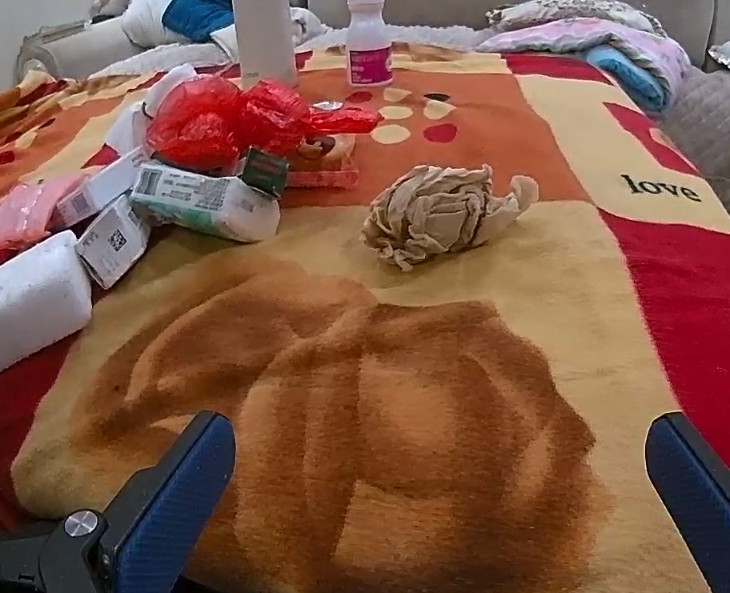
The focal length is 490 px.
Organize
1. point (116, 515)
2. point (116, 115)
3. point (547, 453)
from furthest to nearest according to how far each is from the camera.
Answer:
point (116, 115), point (547, 453), point (116, 515)

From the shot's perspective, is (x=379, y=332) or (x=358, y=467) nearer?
(x=358, y=467)

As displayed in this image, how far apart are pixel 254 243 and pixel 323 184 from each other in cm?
6.8

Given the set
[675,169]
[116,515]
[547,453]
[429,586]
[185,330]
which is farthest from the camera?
[675,169]

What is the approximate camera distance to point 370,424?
0.166 metres

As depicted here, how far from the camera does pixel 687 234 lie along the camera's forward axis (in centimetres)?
24.0

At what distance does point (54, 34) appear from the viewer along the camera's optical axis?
1.437 meters

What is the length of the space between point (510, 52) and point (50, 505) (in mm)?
1171

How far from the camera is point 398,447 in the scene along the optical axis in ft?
0.517

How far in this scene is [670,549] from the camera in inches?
4.42

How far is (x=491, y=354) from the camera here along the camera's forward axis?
184mm

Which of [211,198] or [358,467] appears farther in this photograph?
[211,198]

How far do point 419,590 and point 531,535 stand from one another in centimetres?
3.7

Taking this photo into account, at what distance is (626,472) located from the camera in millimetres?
136

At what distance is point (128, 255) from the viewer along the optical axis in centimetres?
22.1

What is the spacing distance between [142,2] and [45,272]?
209.7 centimetres

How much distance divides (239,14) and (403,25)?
4.154ft

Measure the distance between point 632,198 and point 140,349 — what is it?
0.951ft

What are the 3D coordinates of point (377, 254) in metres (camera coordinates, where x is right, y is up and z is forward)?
(0.006, 0.021, 0.243)

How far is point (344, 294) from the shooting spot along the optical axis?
0.224 m

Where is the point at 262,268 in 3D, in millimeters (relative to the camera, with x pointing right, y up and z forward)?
(-52, 14, 247)

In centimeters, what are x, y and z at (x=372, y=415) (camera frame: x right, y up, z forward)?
(0.2, -4.2, 16.9)

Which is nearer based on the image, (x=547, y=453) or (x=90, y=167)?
(x=547, y=453)
